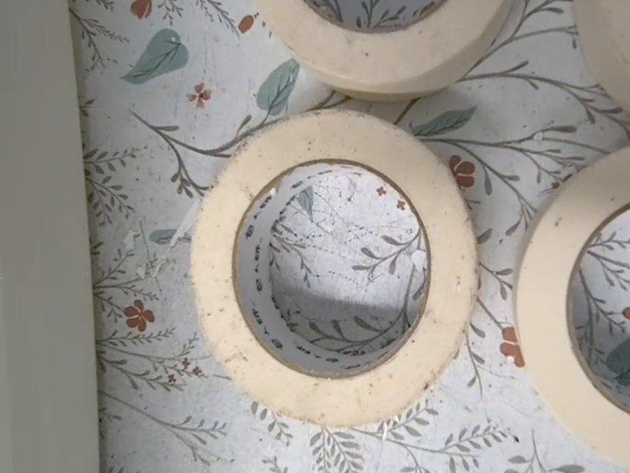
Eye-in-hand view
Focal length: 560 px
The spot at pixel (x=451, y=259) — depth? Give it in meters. Roughly 0.212 meters.
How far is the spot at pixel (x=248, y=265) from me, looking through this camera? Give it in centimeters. The spot at pixel (x=248, y=265) sits about 24.7 centimeters away.
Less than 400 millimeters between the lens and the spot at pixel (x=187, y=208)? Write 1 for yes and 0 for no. 1
